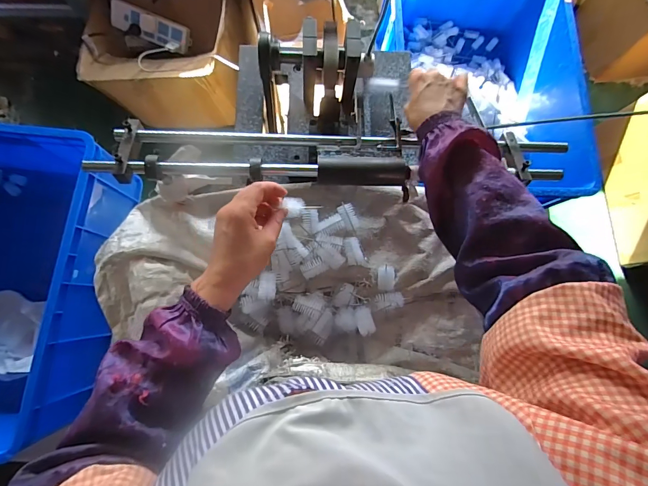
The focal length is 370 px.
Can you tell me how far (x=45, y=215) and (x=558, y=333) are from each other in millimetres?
1190

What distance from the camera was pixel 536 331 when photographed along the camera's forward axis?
11.35 inches

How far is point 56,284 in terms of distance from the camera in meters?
0.70

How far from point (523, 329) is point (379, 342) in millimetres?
327

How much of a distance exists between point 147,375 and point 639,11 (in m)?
1.57

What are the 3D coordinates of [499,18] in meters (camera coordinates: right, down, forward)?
(0.479, -0.614, 0.955)

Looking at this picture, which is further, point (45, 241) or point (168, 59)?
point (168, 59)

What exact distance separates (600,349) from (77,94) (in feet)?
5.90

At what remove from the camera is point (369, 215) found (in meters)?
0.60

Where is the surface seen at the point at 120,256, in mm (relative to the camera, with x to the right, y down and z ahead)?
(-327, 21, 595)

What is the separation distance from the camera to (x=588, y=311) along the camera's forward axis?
11.33 inches

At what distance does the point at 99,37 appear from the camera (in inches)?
44.05

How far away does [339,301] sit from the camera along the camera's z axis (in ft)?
1.91

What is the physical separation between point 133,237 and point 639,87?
167.4 cm

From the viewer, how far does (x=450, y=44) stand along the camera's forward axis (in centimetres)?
98.7

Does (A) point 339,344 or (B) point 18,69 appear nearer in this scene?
(A) point 339,344

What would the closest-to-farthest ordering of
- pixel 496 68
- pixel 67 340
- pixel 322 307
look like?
1. pixel 322 307
2. pixel 67 340
3. pixel 496 68

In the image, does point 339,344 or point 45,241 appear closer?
point 339,344

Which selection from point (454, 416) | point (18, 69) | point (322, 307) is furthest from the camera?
point (18, 69)

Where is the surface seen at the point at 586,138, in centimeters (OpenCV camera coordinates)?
(53.0, -21.3, 71.7)

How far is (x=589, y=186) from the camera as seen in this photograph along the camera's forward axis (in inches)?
27.89

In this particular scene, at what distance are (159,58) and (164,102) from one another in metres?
0.18

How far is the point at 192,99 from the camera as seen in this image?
42.03 inches
